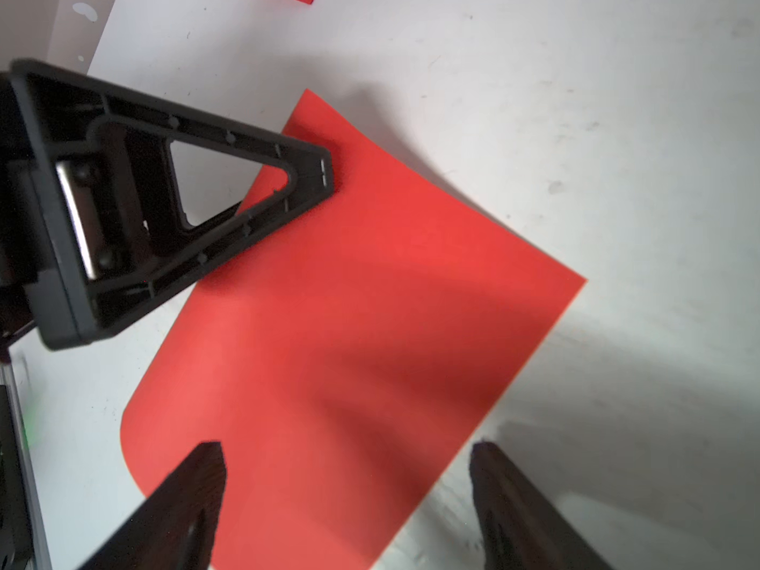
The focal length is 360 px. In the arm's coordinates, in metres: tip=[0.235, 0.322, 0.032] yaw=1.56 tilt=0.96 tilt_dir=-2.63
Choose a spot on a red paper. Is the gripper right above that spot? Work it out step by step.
Red paper: at (356, 325)
Spot straight below the gripper: (393, 447)
Gap right in the picture ≈ -0.009 m
Gap up in the picture ≈ 0.036 m
Picture right, in the arm's axes = (cos(yaw), sin(yaw)) = (cos(1.56), sin(1.56)) = (0.011, 1.000)
Picture up, in the arm's axes = (-sin(yaw), cos(yaw)) = (-1.000, 0.011)
Move = gap right × picture right + gap up × picture up = -0.009 × (0.011, 1.000) + 0.036 × (-1.000, 0.011) = (-0.036, -0.009) m
Target = tip + move = (0.235, 0.322) + (-0.036, -0.009) = (0.199, 0.313) m
Distance to move = √((-0.036)² + (-0.009)²) = 0.037 m
Lined up (within 0.02 m)? 0.037 ≥ 0.02, so no
